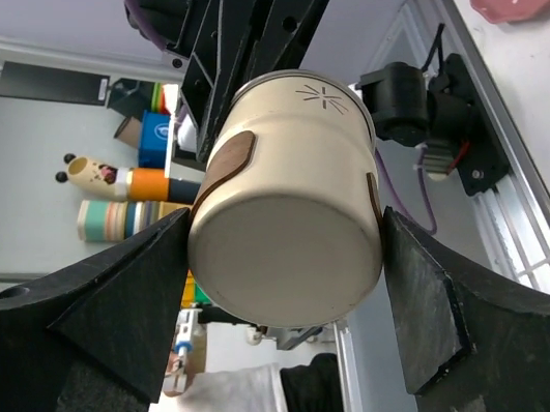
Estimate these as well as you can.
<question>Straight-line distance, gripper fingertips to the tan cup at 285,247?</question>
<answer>~2.6 cm</answer>
